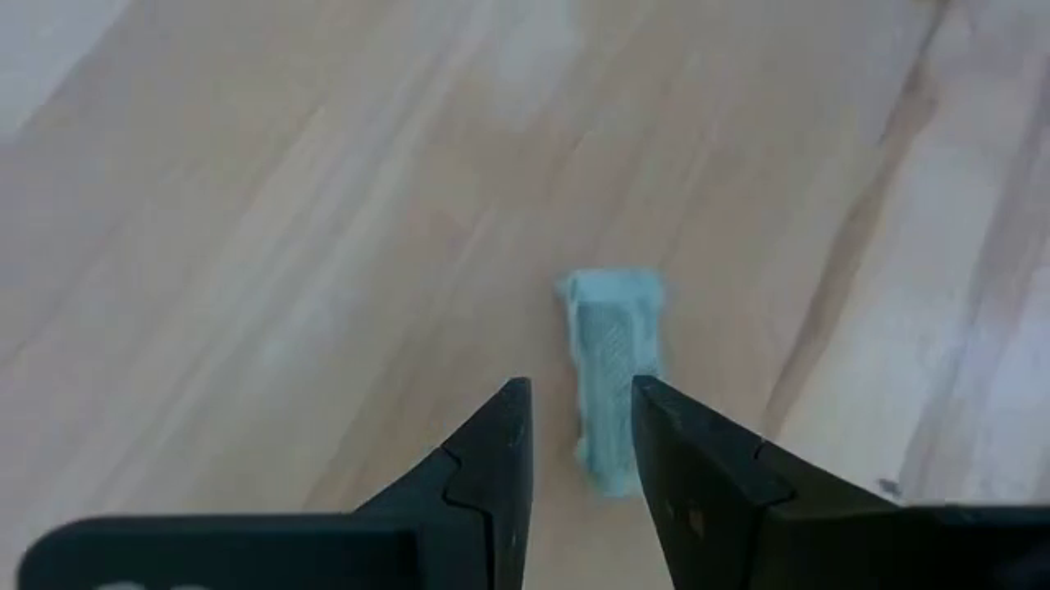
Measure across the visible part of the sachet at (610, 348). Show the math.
Physical span: about 5.5 cm
Edges: (610, 269), (610, 495)
Span in the image = 495 - 269 = 226 px
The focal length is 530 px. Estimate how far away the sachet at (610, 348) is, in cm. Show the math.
Depth = focal length * physical span / span in the image = 530 * 5.5 / 226 = 12.9 cm
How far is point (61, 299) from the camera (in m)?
0.110
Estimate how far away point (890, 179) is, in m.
0.163
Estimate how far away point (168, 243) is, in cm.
11.6
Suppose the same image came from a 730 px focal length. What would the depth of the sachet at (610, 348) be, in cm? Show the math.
Depth = focal length * physical span / span in the image = 730 * 5.5 / 226 = 17.8 cm
